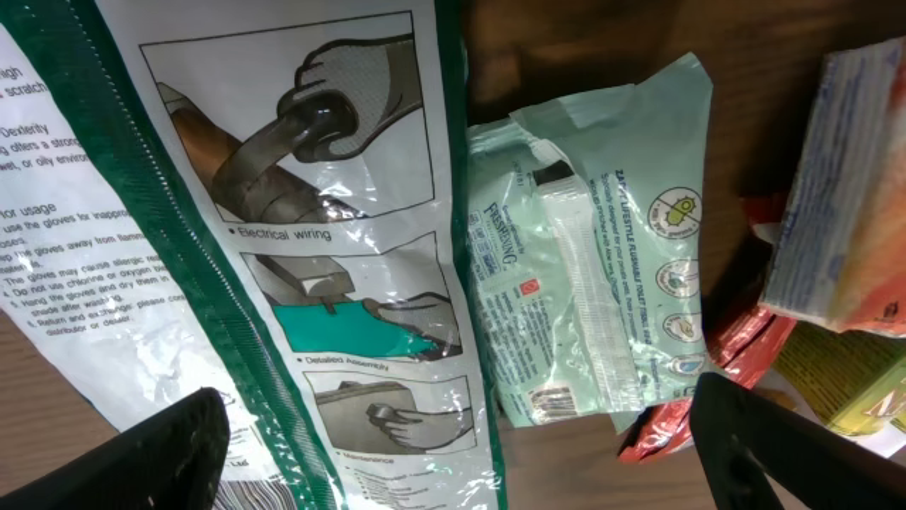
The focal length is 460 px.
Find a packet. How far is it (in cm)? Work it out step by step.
Position in the image: (586, 199)
Endpoints: (469, 240), (697, 240)
Size in pixels = 697 - 469 = 228 px
Physical size ≈ 5.6 cm
Distance from the camera = focal length * physical size / size in pixels = 460 * 5.6 / 228 = 11.3 cm
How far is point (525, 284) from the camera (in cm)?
13.1
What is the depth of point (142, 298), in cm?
12.6
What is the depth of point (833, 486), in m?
0.061
